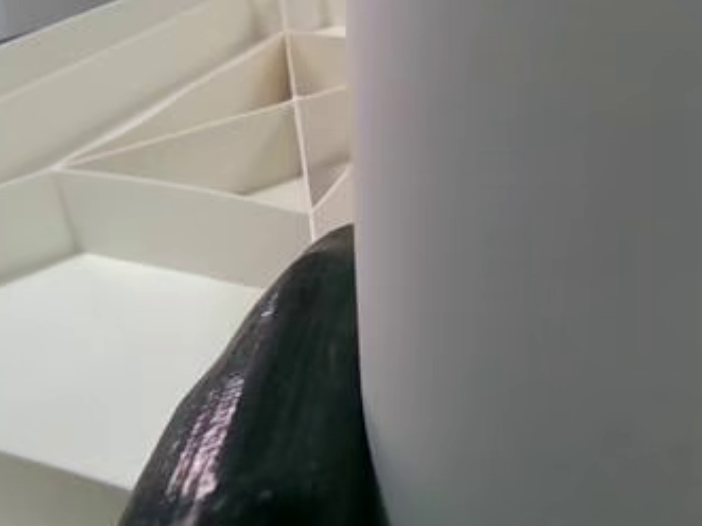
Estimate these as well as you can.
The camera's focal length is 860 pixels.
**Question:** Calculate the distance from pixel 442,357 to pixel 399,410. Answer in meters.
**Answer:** 0.006 meters

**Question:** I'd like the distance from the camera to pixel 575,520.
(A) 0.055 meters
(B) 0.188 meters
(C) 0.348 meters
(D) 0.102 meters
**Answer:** (A)

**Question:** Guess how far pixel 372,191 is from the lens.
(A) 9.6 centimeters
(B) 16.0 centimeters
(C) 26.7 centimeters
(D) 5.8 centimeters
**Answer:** (D)

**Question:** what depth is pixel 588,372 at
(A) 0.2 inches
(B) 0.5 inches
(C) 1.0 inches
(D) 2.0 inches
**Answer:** (D)

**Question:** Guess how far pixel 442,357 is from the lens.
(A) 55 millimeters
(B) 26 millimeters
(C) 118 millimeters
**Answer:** (A)

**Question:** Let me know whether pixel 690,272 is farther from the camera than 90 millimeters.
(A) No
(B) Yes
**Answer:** (A)

